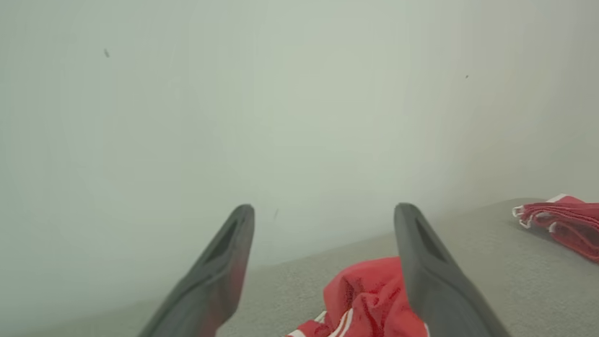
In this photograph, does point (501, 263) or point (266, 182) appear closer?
point (501, 263)

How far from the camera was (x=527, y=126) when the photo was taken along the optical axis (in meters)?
0.741

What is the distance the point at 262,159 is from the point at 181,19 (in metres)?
0.206

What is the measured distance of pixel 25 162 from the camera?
41.8cm

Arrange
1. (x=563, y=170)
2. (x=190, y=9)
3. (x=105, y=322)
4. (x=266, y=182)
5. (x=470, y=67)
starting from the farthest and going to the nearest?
(x=563, y=170), (x=470, y=67), (x=266, y=182), (x=190, y=9), (x=105, y=322)

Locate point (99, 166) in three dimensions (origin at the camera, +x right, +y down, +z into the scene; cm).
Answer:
(-25.0, -0.2, 45.0)

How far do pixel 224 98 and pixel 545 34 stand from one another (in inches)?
25.76

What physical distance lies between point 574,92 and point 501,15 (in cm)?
31.9

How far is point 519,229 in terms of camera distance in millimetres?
476

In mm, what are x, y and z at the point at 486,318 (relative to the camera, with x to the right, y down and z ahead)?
(38, 30, 65)

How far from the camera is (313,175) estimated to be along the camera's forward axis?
0.571 m

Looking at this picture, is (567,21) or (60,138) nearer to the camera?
(60,138)

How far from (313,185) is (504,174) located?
0.474 meters

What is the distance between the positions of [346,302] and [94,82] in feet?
1.275

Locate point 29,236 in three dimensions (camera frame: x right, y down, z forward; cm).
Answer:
(-33.6, 8.4, 43.6)

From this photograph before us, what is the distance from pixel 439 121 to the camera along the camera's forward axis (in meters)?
0.646

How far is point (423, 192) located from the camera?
676 mm

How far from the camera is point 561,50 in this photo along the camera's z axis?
0.717 metres

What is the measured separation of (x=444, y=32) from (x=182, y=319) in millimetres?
650

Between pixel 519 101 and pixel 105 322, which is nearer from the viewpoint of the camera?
pixel 105 322

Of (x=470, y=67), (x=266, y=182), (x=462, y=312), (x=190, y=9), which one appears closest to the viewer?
(x=462, y=312)

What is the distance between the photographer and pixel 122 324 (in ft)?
1.034

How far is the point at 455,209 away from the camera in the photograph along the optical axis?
722 millimetres
